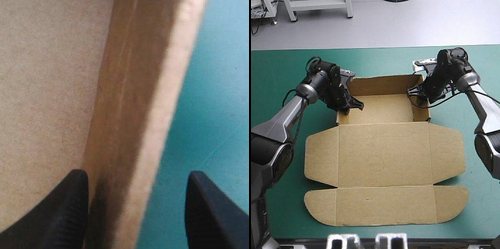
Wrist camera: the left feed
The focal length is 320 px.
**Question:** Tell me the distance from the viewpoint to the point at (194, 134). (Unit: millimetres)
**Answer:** 174 millimetres

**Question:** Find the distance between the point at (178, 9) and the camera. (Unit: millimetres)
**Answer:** 76 millimetres

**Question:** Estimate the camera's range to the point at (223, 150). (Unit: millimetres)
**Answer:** 173 millimetres

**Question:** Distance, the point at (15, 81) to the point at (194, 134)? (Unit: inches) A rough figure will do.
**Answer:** 4 inches

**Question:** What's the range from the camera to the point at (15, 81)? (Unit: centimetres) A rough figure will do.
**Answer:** 18 centimetres

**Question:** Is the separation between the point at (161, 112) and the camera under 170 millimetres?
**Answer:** Yes

